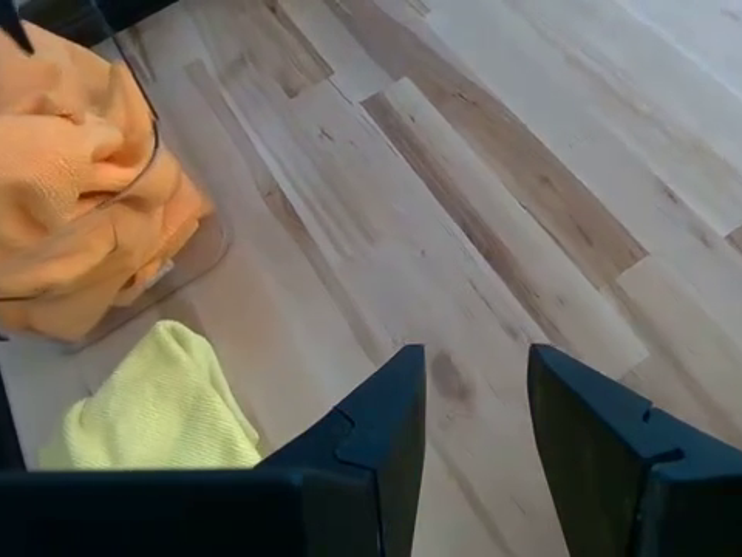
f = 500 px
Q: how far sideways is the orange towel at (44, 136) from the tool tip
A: 0.196 m left
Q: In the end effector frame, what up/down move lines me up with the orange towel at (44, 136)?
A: 0.036 m up
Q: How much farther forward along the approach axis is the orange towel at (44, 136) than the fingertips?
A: 0.147 m
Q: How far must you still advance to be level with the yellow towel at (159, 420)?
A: 0.144 m
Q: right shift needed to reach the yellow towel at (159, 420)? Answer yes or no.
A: no
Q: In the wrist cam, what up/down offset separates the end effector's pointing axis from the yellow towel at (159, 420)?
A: 0.121 m down
